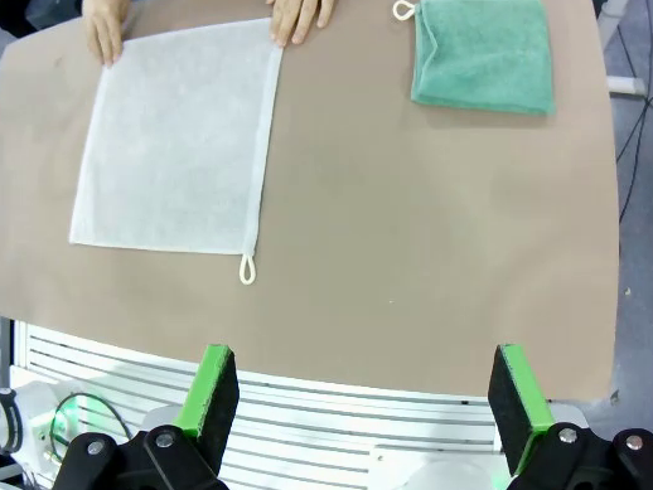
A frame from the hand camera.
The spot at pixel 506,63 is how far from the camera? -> 50.2 cm
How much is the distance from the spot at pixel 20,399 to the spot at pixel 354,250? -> 71.9 cm
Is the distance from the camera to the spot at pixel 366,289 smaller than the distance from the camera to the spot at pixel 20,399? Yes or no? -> yes
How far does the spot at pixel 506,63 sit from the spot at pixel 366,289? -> 32.7 cm
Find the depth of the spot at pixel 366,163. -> 55.6 cm
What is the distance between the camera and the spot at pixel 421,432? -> 62.8 cm
